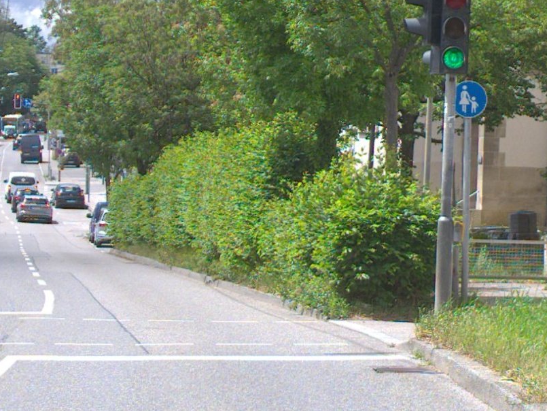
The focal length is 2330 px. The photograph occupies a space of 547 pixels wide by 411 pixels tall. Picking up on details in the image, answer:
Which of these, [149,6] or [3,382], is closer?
[3,382]

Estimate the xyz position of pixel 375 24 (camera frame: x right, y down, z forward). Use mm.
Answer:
(1197, -2108, 27331)

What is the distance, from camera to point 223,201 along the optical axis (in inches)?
1642

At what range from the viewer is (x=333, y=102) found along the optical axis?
106ft

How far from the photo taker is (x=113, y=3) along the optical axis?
73.6 metres

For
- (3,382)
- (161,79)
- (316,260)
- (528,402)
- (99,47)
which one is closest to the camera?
(528,402)

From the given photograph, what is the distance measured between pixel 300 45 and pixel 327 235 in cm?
648

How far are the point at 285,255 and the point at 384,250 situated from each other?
7096 millimetres

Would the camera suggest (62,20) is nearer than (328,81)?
No

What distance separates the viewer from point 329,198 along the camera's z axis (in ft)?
92.5

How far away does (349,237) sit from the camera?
25.9 m

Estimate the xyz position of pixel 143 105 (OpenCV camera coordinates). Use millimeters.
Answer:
(-3713, -2842, 66704)

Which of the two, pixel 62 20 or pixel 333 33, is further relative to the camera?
pixel 62 20

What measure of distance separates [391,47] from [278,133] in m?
8.39

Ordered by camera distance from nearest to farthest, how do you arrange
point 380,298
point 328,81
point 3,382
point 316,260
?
point 3,382 < point 380,298 < point 316,260 < point 328,81

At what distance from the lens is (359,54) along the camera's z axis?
27241mm

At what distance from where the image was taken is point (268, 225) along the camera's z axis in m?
35.3

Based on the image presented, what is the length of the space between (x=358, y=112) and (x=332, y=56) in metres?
5.69

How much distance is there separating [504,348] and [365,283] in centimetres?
906

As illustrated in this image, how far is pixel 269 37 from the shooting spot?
33870mm

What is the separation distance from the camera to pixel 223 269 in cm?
4194

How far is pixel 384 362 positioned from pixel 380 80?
1380 cm

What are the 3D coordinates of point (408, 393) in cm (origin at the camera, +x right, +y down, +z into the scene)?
(96, 133, 1661)
